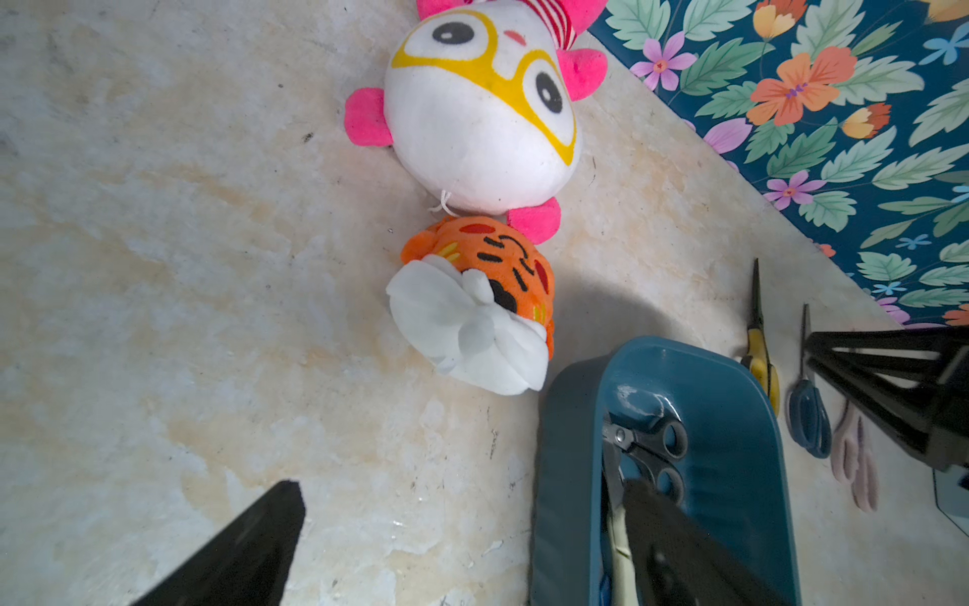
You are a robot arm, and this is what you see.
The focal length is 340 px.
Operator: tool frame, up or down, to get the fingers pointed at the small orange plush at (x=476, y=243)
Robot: up
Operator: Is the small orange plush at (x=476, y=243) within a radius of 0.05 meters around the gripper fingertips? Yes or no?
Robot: no
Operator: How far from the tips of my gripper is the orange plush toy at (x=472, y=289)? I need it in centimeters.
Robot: 8.6
